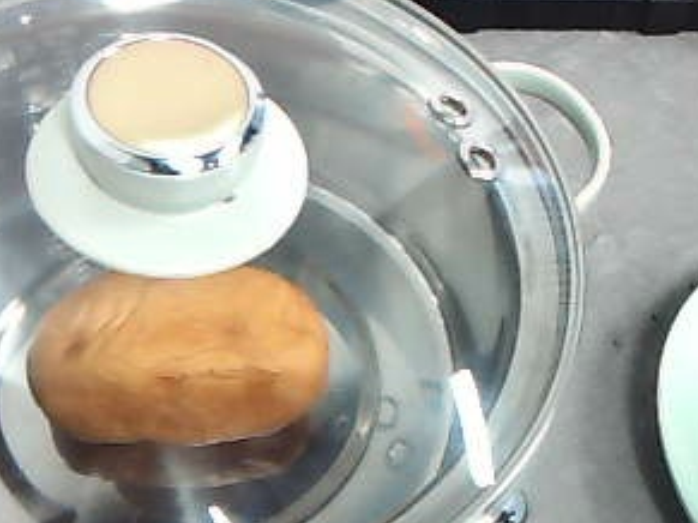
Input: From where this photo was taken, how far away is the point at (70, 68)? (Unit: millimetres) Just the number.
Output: 395
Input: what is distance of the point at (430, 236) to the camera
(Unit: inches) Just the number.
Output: 16.6
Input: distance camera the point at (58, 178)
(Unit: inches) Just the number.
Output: 11.5
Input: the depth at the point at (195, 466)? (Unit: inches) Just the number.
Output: 15.7
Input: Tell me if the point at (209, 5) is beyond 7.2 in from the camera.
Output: yes
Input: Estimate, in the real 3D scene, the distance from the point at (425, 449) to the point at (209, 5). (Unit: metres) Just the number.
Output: 0.174
